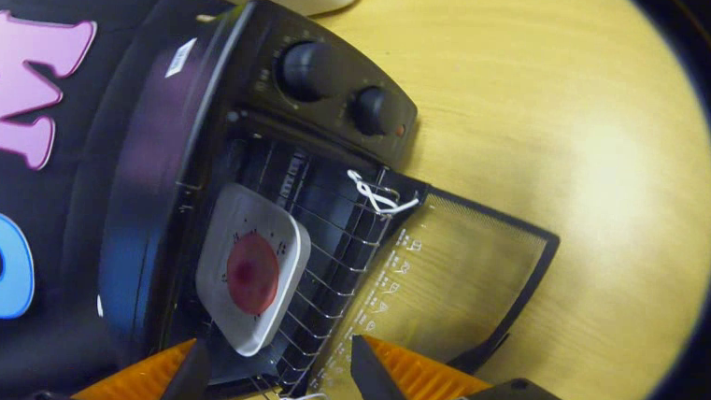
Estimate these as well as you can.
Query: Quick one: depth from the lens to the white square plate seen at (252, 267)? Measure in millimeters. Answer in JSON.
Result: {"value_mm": 248}
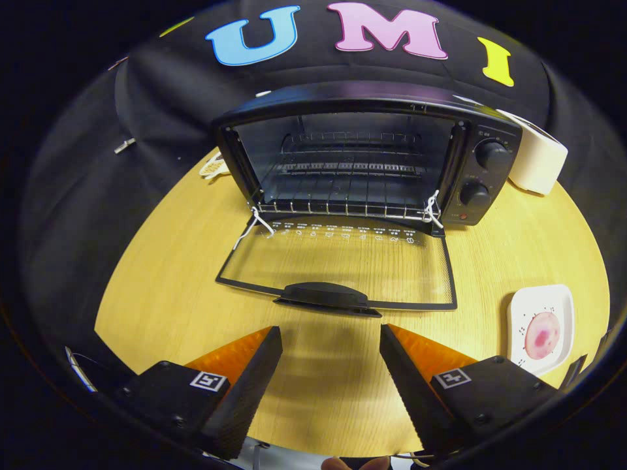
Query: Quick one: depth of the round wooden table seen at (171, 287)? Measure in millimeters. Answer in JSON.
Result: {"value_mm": 291}
